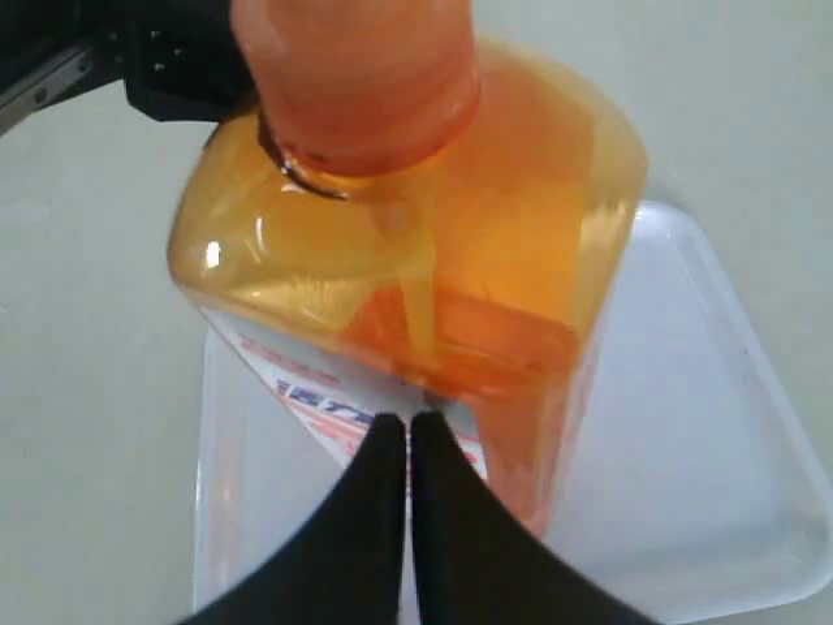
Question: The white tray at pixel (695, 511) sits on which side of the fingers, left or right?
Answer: Right.

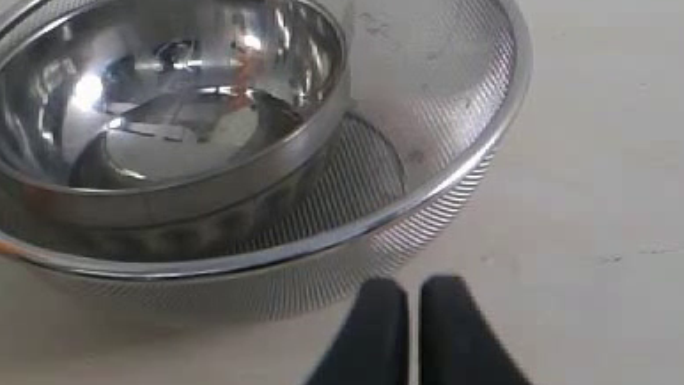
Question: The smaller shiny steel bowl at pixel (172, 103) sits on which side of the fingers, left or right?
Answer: Left.

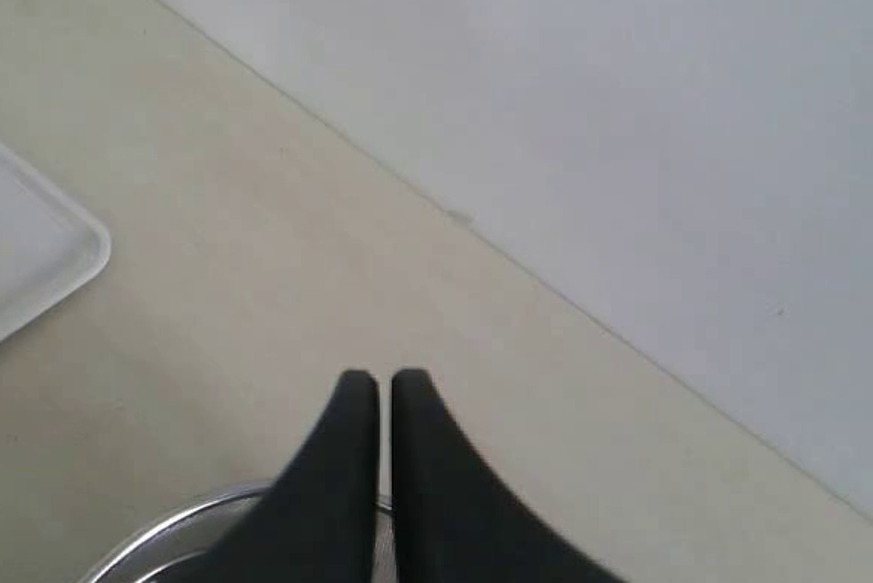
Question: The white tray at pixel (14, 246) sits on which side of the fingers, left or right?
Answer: Left.

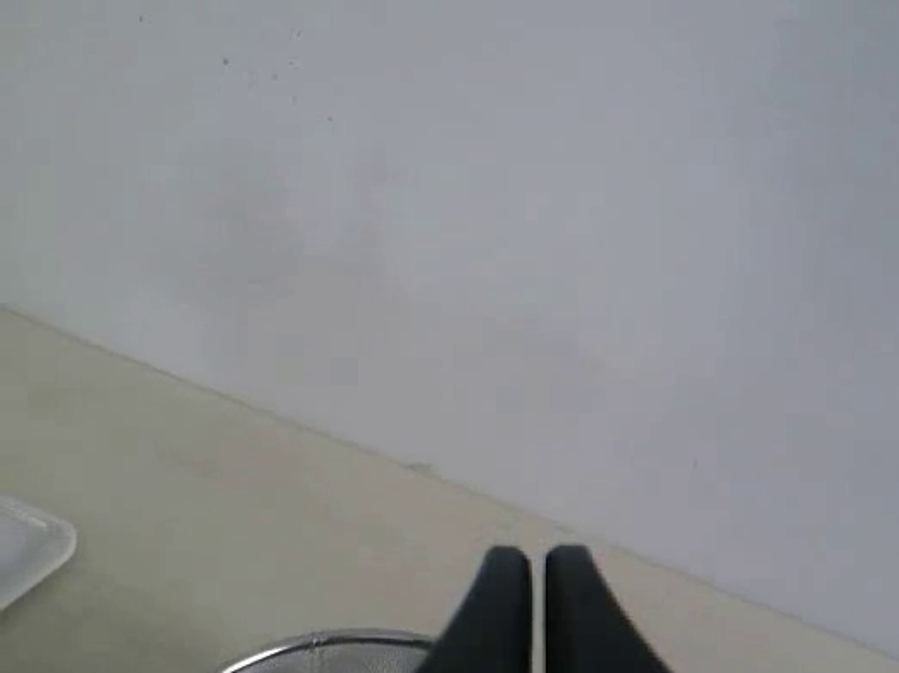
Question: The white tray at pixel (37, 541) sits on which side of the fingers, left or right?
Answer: Left.

